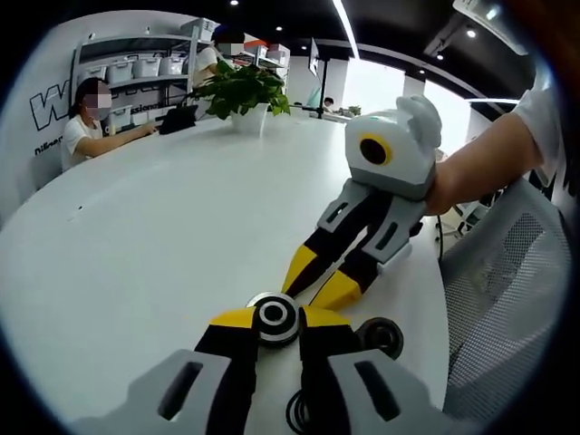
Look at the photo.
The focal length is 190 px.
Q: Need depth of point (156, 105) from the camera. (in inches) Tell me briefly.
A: Measured from the camera, point (156, 105) is 72.7 in away.
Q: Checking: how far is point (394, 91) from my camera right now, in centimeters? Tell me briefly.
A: Point (394, 91) is at a depth of 351.7 cm.
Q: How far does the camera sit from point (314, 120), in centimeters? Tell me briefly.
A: The z-distance from the camera to point (314, 120) is 136.5 cm.
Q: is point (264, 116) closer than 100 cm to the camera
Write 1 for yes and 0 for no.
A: 1
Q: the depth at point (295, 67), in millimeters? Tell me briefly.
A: From where the picture was taken, point (295, 67) is about 4011 mm away.
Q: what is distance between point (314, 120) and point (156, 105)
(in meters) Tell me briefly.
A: Point (314, 120) and point (156, 105) sit about 2.259 m from each other.
